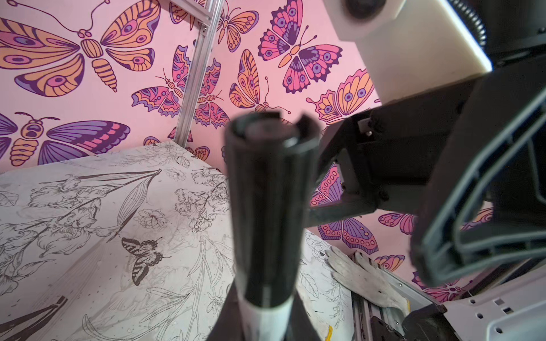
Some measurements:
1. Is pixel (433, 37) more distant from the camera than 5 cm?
yes
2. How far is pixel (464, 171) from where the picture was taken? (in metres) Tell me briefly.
Looking through the camera, pixel (464, 171) is about 0.057 m away.
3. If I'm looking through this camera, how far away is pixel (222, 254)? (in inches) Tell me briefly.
From the lens, pixel (222, 254) is about 16.0 in away.
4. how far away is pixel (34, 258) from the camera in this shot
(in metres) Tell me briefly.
Pixel (34, 258) lies at roughly 0.270 m from the camera.
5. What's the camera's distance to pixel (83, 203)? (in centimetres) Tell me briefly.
The range from the camera to pixel (83, 203) is 36.8 cm.
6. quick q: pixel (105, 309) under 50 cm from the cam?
yes
